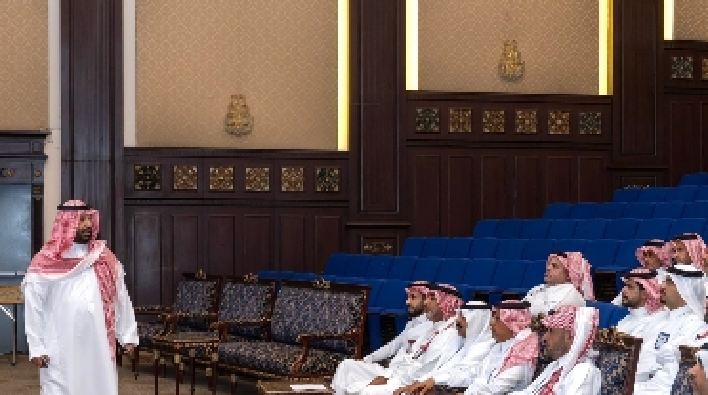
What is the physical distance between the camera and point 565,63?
13.0m

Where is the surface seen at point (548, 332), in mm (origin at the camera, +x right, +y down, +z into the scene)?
(752, 523, 5071)

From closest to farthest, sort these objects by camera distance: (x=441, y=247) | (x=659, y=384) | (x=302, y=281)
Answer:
(x=659, y=384) → (x=302, y=281) → (x=441, y=247)

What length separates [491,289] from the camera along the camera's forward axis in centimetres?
910

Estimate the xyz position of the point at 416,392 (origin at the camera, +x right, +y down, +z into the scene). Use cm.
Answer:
(29, 89, 605)

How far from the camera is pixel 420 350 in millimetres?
6953

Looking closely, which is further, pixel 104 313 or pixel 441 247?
pixel 441 247

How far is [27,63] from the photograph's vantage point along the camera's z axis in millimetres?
12399

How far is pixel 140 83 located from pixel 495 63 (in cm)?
335

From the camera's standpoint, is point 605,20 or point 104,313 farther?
point 605,20

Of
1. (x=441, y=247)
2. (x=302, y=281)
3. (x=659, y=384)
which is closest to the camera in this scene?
(x=659, y=384)

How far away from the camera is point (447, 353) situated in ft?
21.7

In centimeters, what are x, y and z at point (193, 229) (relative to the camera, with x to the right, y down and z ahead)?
(-148, 31, 1254)

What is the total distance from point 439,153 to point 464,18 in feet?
4.35

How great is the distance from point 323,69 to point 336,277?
2.31m

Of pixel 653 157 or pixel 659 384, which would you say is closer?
pixel 659 384

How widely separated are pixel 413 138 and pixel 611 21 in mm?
2288

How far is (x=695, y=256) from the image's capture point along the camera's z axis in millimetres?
7530

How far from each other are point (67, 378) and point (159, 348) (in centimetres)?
353

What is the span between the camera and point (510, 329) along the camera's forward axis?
586cm

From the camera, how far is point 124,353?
440 inches

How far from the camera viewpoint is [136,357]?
1045 centimetres

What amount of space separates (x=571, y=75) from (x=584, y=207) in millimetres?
1801
